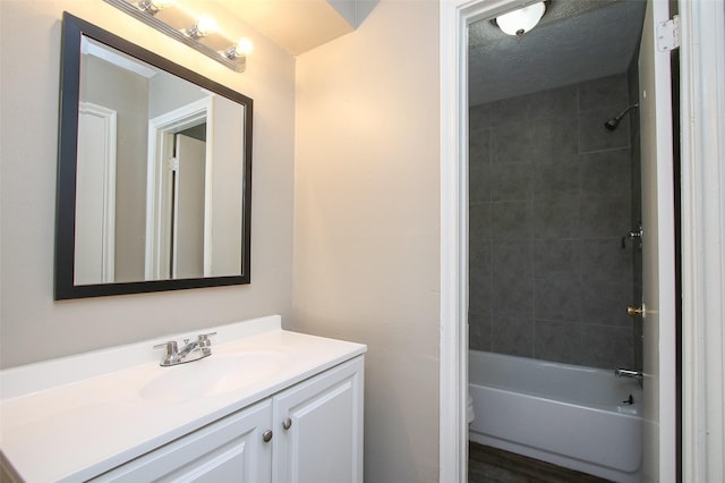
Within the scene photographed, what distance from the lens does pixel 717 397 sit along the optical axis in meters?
0.76

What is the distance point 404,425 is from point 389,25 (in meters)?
1.67

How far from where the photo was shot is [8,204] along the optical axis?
81 centimetres

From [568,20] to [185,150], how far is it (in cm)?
199

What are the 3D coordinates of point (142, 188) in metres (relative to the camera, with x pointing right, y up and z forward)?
(-0.75, 0.18, 1.08)

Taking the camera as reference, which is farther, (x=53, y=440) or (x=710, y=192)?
(x=710, y=192)

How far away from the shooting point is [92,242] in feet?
3.13

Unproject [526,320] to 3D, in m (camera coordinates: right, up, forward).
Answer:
(1.30, -0.63, 2.54)

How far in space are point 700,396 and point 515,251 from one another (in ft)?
6.19

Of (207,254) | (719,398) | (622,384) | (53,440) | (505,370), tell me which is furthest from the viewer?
(505,370)

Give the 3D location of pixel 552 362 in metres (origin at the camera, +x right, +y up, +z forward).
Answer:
(1.45, -0.92, 2.43)

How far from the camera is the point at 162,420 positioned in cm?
67

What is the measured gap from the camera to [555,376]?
2.38 metres

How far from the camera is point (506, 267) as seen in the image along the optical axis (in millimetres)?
2625

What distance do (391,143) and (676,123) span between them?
2.91 ft

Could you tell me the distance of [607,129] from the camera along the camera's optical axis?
7.34 ft

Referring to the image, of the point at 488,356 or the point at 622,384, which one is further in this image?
the point at 488,356

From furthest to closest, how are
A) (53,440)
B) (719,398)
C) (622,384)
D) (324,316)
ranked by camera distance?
(622,384) > (324,316) > (719,398) > (53,440)

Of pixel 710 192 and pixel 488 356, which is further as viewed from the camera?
pixel 488 356

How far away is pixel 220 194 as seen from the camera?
1308 mm

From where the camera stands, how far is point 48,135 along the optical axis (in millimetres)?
876

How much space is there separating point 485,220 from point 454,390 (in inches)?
73.2

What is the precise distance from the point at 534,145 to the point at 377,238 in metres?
1.88
